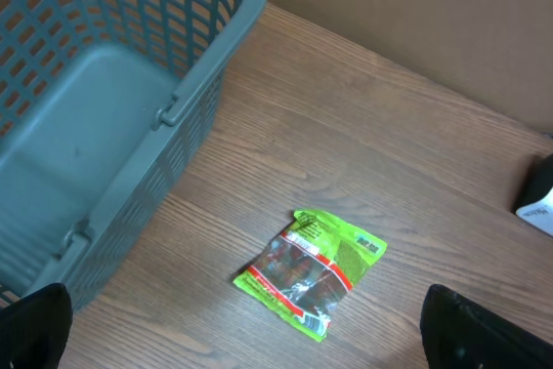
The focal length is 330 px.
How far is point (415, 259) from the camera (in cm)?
49.2
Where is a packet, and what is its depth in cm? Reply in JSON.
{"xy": [317, 257], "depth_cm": 44.3}
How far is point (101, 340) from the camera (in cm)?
44.7
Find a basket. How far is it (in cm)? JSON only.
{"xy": [68, 86], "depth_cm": 50.9}
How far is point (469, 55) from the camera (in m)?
0.500
